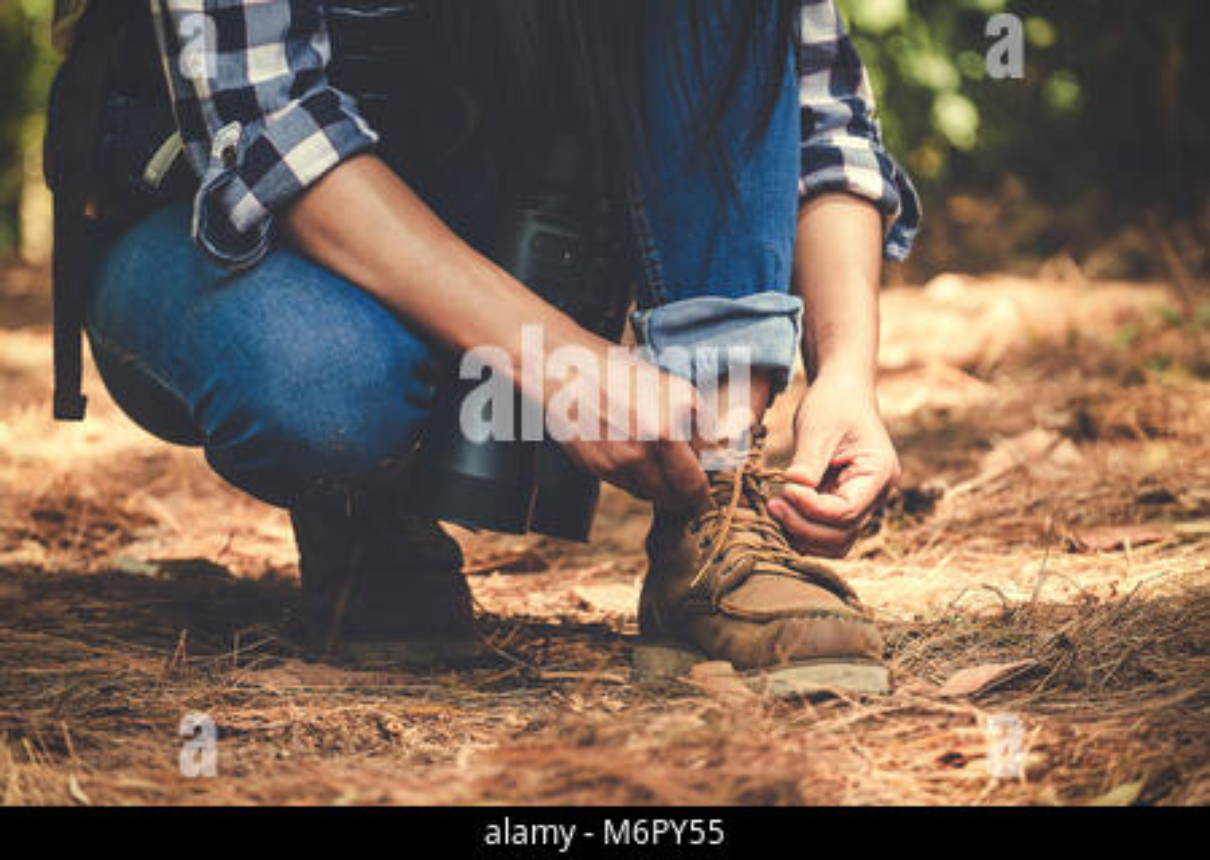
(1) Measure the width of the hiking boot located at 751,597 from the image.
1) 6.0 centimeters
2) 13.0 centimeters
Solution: 2) 13.0 centimeters
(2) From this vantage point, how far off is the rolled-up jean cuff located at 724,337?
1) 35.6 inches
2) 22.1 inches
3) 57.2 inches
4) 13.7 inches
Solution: 3) 57.2 inches
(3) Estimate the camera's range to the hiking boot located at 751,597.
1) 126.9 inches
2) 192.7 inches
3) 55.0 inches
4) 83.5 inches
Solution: 3) 55.0 inches
